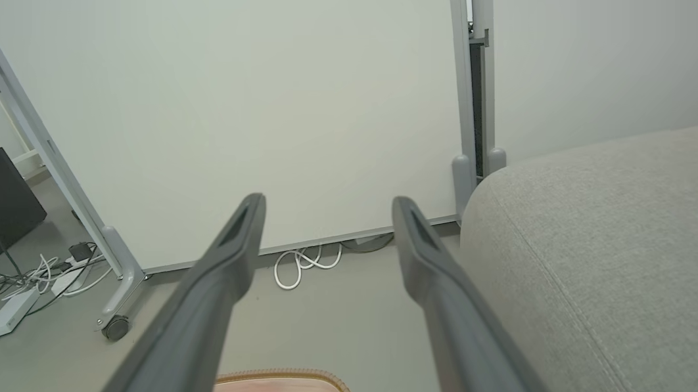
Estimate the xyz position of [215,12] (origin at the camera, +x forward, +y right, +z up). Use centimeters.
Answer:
(61.3, -26.7, 36.7)

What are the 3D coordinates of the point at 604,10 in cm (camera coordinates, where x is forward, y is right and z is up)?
(61.9, 49.6, 36.1)

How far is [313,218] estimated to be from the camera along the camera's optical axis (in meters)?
0.859

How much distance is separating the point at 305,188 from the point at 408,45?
15.74 inches

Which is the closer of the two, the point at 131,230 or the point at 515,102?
the point at 515,102

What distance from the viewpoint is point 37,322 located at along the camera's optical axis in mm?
953

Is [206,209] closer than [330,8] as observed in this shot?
No

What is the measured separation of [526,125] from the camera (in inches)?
29.13

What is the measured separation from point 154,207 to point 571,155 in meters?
0.922

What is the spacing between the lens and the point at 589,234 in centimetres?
31.1

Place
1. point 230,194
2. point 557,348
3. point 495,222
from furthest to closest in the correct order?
point 230,194 > point 495,222 > point 557,348

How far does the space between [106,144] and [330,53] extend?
590 mm

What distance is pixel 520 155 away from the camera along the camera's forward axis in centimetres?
77.5

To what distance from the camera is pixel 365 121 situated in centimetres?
72.9

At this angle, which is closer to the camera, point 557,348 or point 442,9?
point 557,348

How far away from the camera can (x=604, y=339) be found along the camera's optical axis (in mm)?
239

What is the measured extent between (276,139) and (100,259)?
39.36 inches

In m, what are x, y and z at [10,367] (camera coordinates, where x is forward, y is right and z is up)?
(0.801, -0.940, -0.480)

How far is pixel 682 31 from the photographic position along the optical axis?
63.6 cm

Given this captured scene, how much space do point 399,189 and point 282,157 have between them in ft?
0.983

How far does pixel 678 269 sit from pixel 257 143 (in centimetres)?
71.2

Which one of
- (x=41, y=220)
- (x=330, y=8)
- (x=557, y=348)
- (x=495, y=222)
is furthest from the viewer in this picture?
(x=41, y=220)

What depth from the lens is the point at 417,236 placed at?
0.088m
